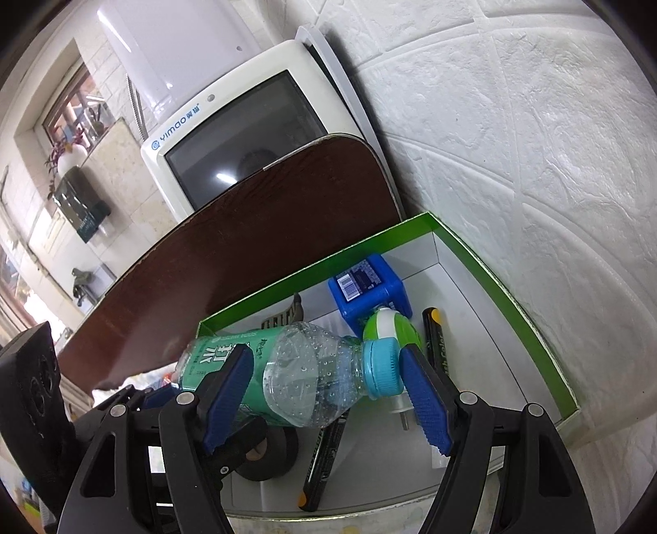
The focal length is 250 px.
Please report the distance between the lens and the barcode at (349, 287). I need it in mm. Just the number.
209

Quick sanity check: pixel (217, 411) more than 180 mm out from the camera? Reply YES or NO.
NO

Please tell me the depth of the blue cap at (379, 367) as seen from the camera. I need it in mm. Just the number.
106

